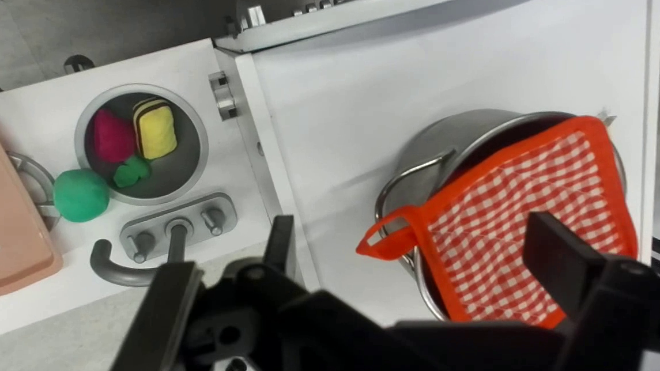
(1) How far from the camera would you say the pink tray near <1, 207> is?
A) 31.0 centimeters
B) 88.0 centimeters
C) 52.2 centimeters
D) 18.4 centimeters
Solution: C
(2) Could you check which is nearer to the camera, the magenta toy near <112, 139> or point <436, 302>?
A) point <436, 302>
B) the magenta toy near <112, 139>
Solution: A
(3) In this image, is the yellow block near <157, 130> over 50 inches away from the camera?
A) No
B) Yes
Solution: A
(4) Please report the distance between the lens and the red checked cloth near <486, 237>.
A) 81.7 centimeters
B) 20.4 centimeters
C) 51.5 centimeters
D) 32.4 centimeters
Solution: B
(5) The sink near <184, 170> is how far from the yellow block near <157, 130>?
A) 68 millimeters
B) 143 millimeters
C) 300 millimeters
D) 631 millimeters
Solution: A
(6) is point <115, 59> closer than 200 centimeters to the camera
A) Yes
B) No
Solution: A
